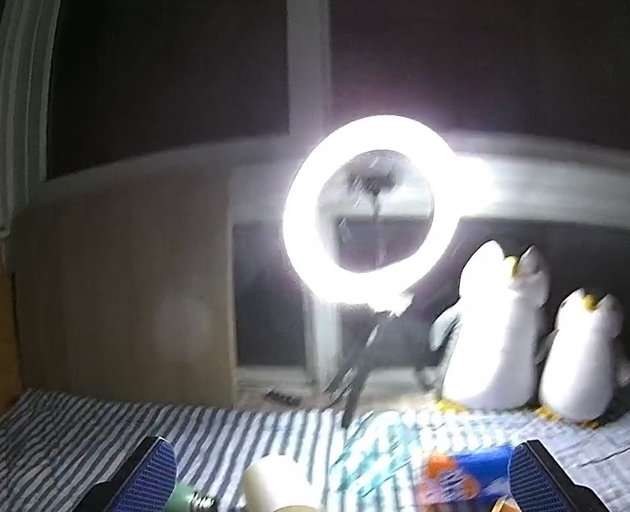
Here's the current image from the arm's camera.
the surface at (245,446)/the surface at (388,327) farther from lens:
the surface at (388,327)
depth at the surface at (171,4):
68 cm
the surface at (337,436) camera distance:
54 cm
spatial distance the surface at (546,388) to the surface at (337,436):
35 cm
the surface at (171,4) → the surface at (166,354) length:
70 cm
